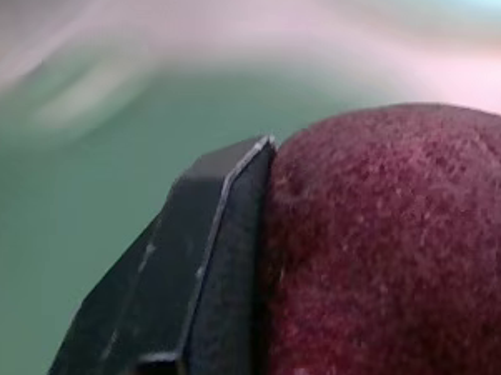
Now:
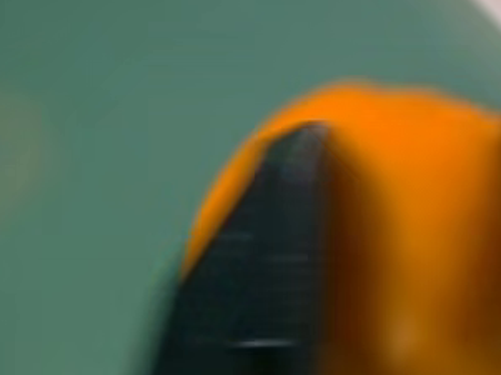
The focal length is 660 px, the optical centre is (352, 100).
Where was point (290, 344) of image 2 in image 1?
on the gripper
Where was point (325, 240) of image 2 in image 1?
on the gripper
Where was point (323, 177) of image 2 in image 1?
on the gripper
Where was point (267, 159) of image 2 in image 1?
on the gripper
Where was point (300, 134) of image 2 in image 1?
on the gripper
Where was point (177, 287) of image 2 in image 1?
on the gripper
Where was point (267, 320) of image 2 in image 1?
on the gripper
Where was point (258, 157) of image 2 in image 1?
on the gripper
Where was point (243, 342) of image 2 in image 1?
on the gripper
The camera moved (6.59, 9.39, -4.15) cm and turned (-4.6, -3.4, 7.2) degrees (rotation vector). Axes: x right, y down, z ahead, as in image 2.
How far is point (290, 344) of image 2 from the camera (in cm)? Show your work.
In image 1: it moves with the camera, so can't triangulate
Depth ~ 6.1 cm
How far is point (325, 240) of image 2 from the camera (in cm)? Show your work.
In image 1: it moves with the camera, so can't triangulate
Depth ~ 8.6 cm
